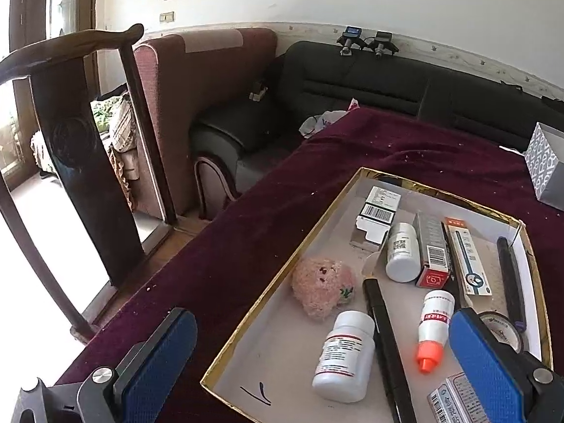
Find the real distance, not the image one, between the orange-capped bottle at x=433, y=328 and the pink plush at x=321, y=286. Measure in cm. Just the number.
9.1
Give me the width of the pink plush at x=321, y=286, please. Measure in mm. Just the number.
49
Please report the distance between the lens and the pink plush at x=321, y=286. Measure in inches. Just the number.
8.7
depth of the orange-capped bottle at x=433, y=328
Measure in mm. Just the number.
203
